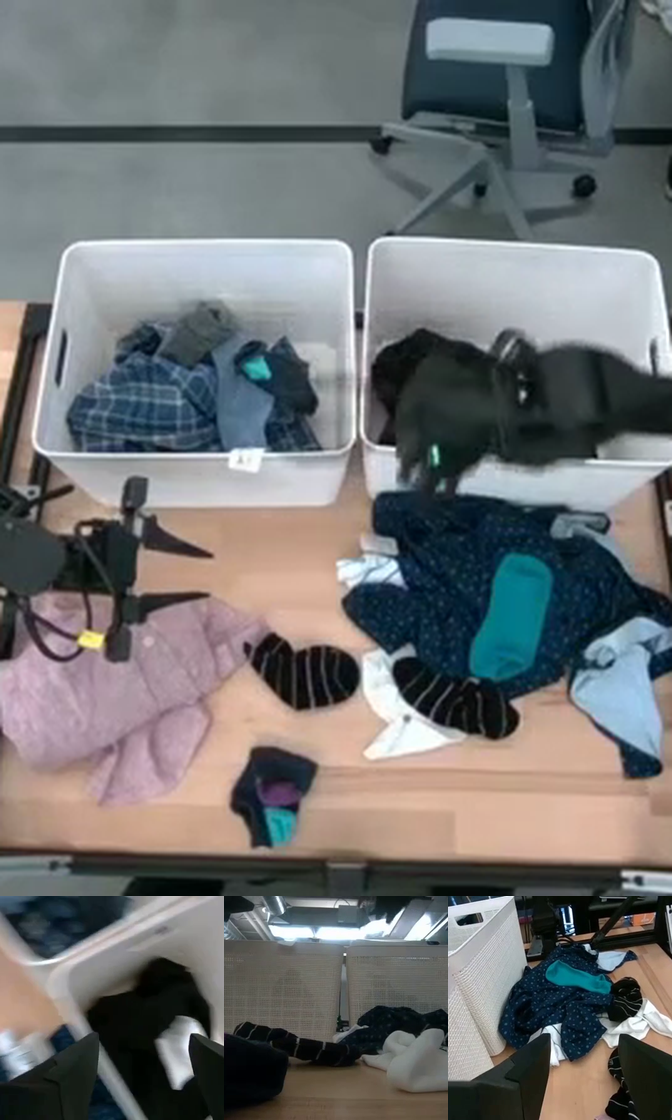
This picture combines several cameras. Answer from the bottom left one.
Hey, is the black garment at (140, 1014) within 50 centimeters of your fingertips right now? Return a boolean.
True
